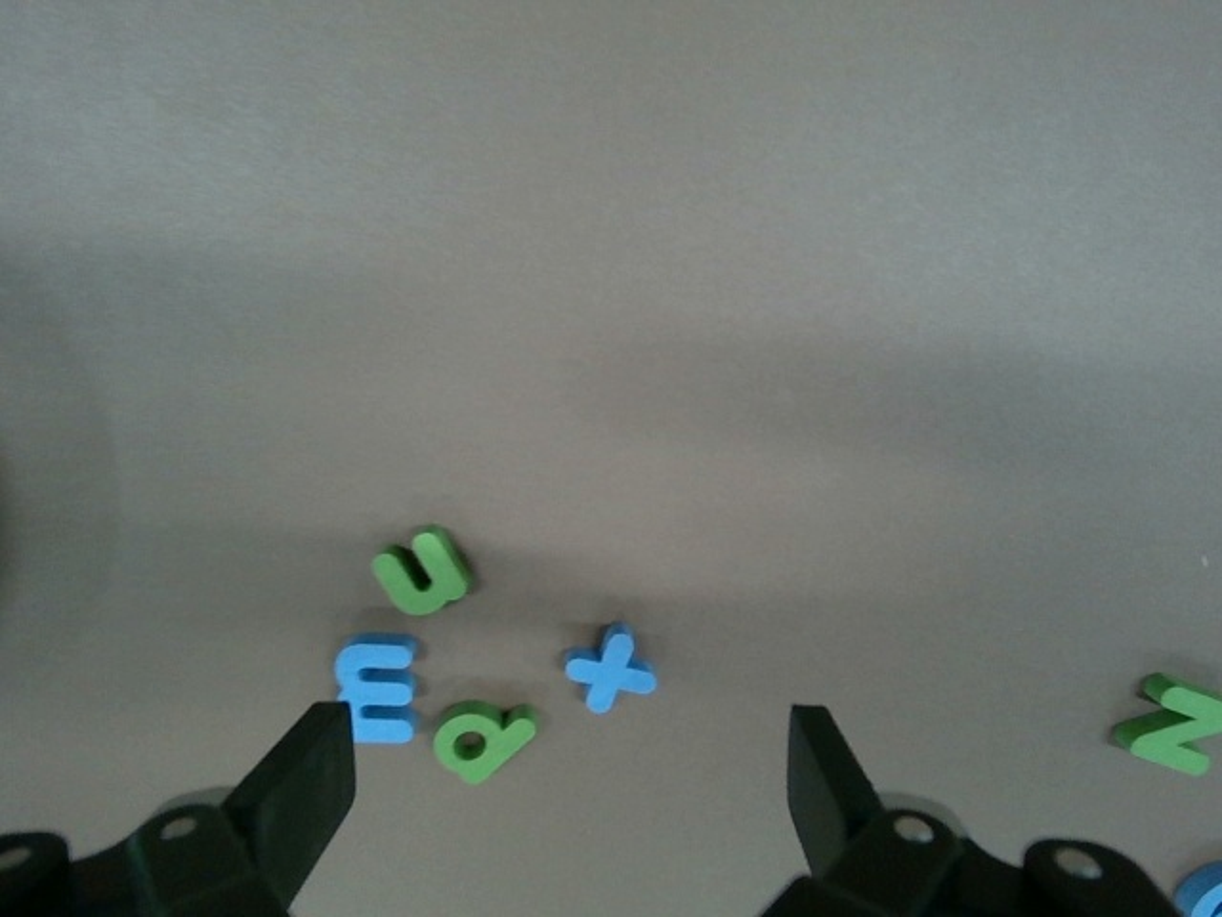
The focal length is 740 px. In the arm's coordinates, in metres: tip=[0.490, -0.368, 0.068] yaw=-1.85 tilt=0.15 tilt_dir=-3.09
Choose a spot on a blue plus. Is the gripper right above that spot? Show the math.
Blue plus: pixel (613, 671)
Spot straight below the gripper: (572, 603)
Gap right in the image ≈ 0.012 m
Gap up in the image ≈ -0.020 m
Image right, in the arm's axes = (cos(yaw), sin(yaw)) = (cos(-1.85), sin(-1.85)) = (-0.276, -0.961)
Image up, in the arm's axes = (-sin(yaw), cos(yaw)) = (0.961, -0.276)
Move = gap right × image right + gap up × image up = 0.012 × (-0.276, -0.961) + (-0.020) × (0.961, -0.276) = (-0.023, -0.006) m
New position = tip + move = (0.490, -0.368) + (-0.023, -0.006) = (0.467, -0.374) m
Length of the move = √((-0.023)² + (-0.006)²) = 0.024 m
Lined up (within 0.02 m)? 0.024 ≥ 0.02, so no
